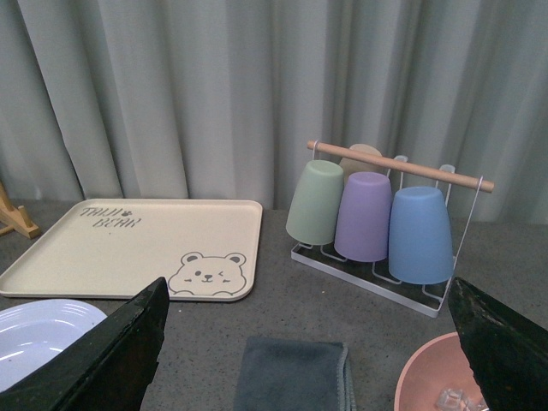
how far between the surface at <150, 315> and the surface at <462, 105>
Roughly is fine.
Straight-line distance, the surface at <150, 315> to the surface at <462, 105>: 65 centimetres.
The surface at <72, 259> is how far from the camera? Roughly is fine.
The camera sees the surface at <72, 259> at a depth of 56 centimetres.
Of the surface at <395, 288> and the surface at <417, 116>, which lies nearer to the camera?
Weighing the surface at <395, 288> against the surface at <417, 116> for camera distance, the nearer is the surface at <395, 288>.
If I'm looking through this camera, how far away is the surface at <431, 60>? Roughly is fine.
The camera sees the surface at <431, 60> at a depth of 57 centimetres.
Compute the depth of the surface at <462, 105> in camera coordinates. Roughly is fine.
From the viewpoint of this photo, the surface at <462, 105> is 59 centimetres away.
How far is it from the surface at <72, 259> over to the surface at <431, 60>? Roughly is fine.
The 3D distance between the surface at <72, 259> and the surface at <431, 60> comes to 69 centimetres.
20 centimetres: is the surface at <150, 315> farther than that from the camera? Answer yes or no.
No.
